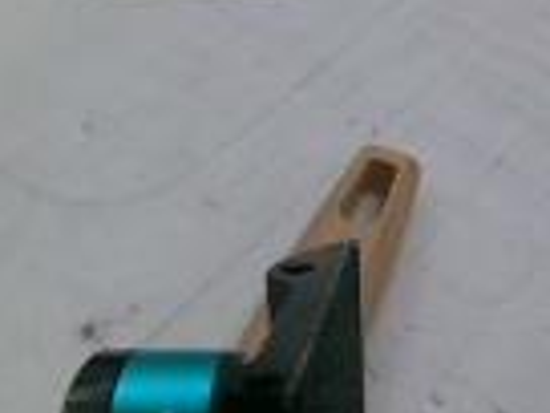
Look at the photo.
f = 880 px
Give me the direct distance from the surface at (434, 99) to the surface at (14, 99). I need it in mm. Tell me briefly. They're about 106 millimeters apart.
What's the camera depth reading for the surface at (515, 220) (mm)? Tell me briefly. Estimated at 211 millimeters.
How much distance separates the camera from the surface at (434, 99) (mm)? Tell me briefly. About 237 millimeters.
